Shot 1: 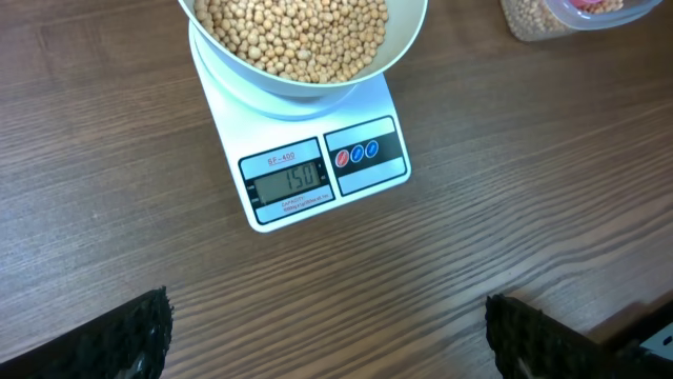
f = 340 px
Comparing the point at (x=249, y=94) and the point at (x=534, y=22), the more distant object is the point at (x=534, y=22).
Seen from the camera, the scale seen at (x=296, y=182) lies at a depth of 282 mm.
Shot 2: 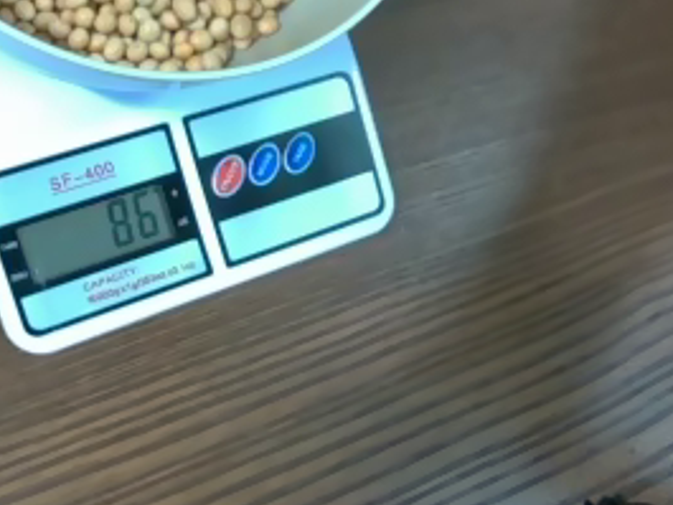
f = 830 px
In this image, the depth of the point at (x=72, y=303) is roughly 269 mm.
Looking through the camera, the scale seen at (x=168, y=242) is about 284 mm away.
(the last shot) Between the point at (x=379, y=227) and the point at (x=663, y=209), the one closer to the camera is the point at (x=379, y=227).
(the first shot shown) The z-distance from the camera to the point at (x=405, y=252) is 322 mm.
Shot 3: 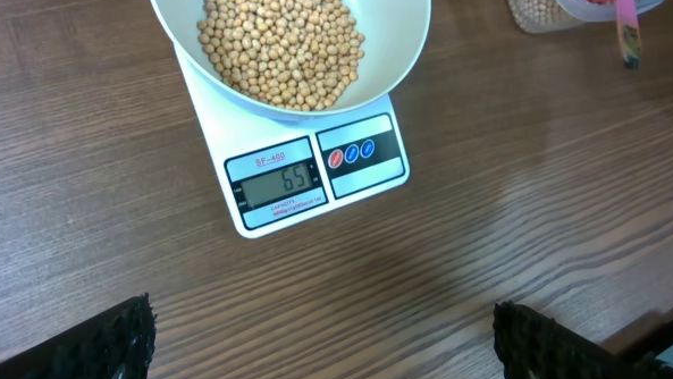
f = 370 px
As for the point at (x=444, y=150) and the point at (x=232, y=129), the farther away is the point at (x=444, y=150).
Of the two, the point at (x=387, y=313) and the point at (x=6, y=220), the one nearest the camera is the point at (x=6, y=220).
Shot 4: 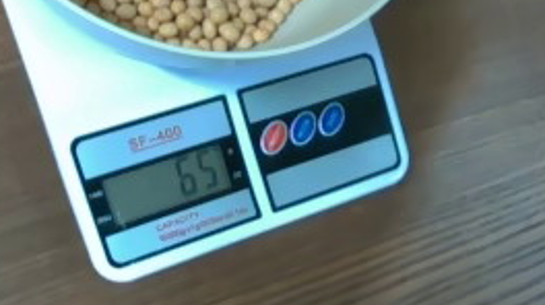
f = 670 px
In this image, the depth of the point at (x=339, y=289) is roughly 313 mm.
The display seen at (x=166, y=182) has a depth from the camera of 281 mm.
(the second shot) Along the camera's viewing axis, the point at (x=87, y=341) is 284 mm out.
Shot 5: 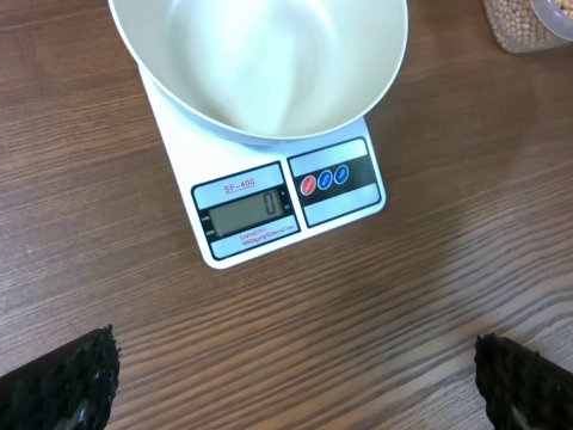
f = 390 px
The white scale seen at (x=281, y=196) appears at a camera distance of 290 mm.
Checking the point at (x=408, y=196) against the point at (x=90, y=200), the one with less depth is the point at (x=90, y=200).
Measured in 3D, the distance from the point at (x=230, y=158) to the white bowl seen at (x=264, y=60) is 74 mm.
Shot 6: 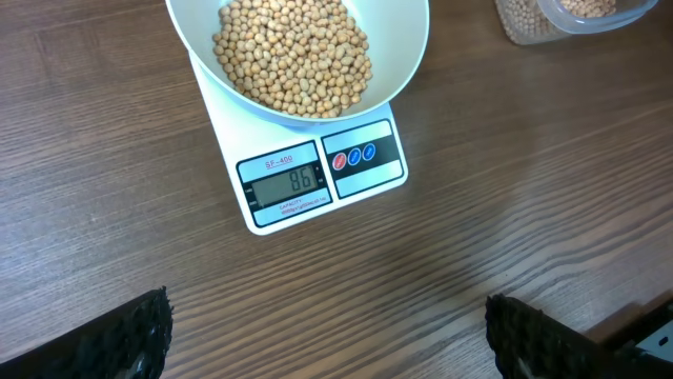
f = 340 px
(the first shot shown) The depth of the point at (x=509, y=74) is 376 mm.
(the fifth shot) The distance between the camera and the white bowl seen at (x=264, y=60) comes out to 277 mm.
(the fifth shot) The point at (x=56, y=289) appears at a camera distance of 266 mm.
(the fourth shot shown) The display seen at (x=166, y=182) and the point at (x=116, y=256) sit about 37 mm from each other.
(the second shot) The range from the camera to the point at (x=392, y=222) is 338 mm.
